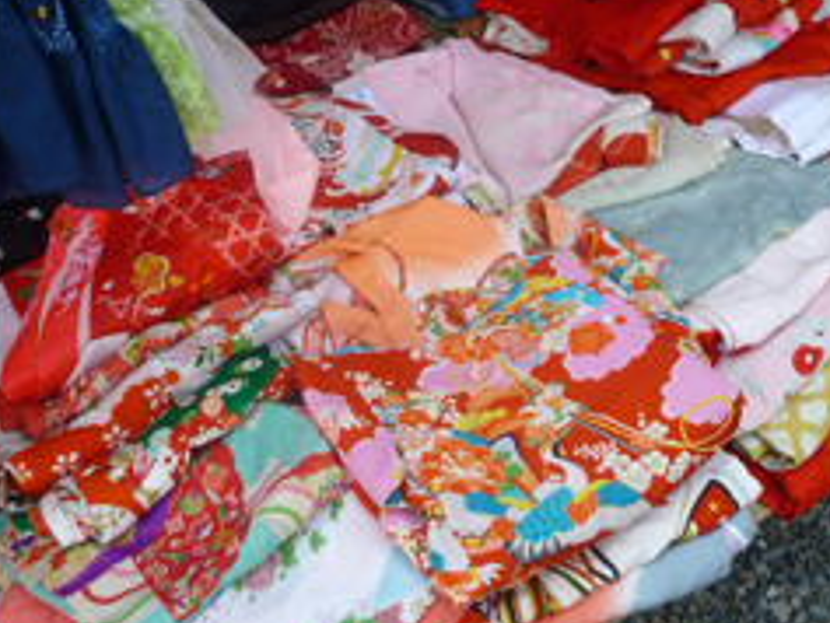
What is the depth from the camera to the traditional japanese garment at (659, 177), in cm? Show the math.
Edge pixels: (560, 198), (731, 145)
Real size across the line of sight ≈ 26.7 cm
Apparent size = sqrt((731 - 560)^2 + (198 - 145)^2) = 179 px
Focal length ≈ 1170 px
Depth = focal length * real size / apparent size = 1170 * 26.7 / 179 = 174.5 cm
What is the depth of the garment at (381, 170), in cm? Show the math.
Edge pixels: (276, 102), (458, 184)
Real size across the line of sight ≈ 29.0 cm
Apparent size = sqrt((458 - 276)^2 + (184 - 102)^2) = 200 px
Depth = focal length * real size / apparent size = 1170 * 29.0 / 200 = 169.7 cm
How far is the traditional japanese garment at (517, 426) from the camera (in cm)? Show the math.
Edge pixels: (358, 496), (686, 328)
Real size across the line of sight ≈ 40.9 cm
Apparent size = sqrt((686 - 358)^2 + (496 - 328)^2) = 369 px
Depth = focal length * real size / apparent size = 1170 * 40.9 / 369 = 129.7 cm
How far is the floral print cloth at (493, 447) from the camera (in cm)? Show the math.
Edge pixels: (361, 498), (692, 332)
Real size across the line of sight ≈ 41.1 cm
Apparent size = sqrt((692 - 361)^2 + (498 - 332)^2) = 370 px
Depth = focal length * real size / apparent size = 1170 * 41.1 / 370 = 130.0 cm
